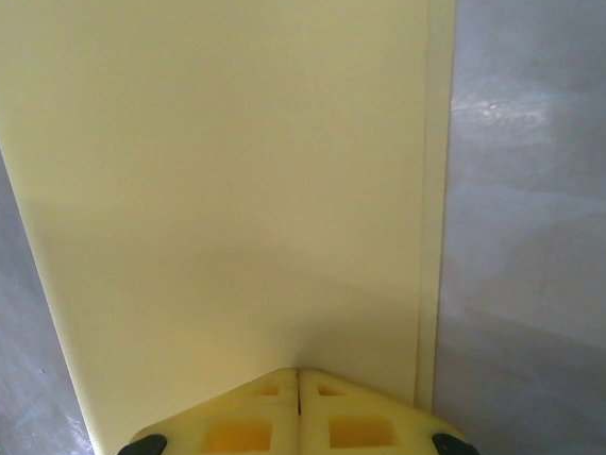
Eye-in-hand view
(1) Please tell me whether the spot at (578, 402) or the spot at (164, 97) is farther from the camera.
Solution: The spot at (164, 97) is the more distant one.
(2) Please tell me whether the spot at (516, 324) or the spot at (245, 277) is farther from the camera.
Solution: The spot at (245, 277) is the more distant one.
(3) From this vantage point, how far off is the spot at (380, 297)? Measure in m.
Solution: Somewhere near 0.074 m.
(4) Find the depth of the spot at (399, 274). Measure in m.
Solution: It's roughly 0.071 m from the lens.
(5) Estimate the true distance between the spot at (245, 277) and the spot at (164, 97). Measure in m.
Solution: Around 0.042 m, point to point.
